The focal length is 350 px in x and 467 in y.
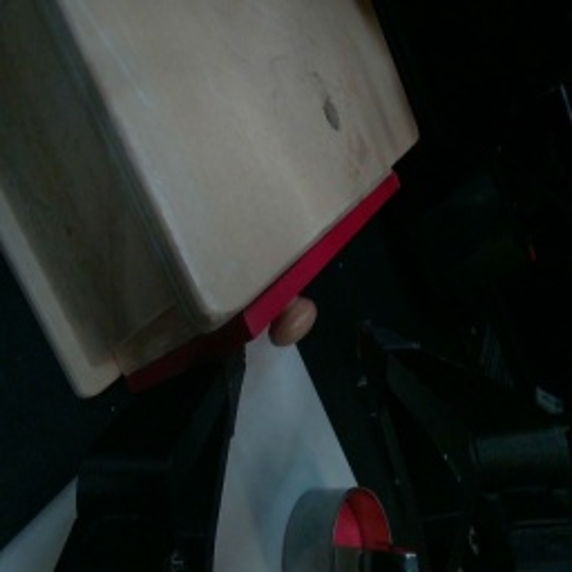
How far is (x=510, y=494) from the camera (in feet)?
0.230

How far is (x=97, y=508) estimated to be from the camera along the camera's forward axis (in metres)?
0.069

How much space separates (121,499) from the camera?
0.228 feet

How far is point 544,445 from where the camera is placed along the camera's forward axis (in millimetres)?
71

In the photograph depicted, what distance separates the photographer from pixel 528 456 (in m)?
0.070

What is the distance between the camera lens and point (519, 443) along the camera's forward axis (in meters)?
0.071

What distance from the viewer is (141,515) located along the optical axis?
0.228ft
